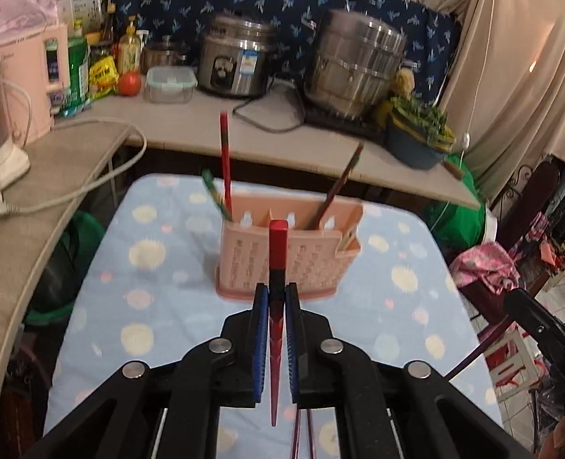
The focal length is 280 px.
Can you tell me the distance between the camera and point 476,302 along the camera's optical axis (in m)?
0.96

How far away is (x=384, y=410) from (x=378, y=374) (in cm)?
1.5

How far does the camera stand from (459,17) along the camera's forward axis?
30.84 inches

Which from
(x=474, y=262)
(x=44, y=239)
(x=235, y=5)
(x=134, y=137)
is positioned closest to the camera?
(x=44, y=239)

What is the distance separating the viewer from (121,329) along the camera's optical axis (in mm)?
314

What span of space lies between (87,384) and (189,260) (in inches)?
9.75

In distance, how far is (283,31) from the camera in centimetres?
89.5

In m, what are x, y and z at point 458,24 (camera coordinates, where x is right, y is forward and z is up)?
(0.772, 0.801, 0.872)

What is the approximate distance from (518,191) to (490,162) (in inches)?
8.88

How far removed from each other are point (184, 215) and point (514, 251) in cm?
150.5

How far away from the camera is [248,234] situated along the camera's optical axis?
0.30m

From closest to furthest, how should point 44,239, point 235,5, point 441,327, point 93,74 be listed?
1. point 44,239
2. point 441,327
3. point 93,74
4. point 235,5

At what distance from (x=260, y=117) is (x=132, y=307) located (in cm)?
61.6

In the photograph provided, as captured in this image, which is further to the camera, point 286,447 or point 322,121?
point 322,121

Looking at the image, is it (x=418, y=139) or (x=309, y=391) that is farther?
(x=418, y=139)

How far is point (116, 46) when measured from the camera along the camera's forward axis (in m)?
0.69

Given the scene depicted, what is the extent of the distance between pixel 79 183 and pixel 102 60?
1.929 ft

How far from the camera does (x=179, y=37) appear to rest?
2.928ft

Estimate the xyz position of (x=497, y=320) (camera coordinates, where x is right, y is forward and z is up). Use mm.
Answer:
(904, 890, -395)

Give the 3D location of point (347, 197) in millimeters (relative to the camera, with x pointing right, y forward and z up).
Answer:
(208, 883, 102)

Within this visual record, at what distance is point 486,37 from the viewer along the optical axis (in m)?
0.71

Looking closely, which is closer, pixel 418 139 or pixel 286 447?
pixel 286 447

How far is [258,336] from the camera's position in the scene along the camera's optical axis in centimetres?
8.3
